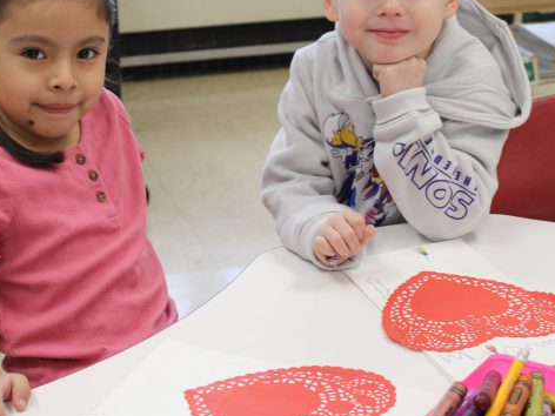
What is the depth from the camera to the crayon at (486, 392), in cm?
79.7
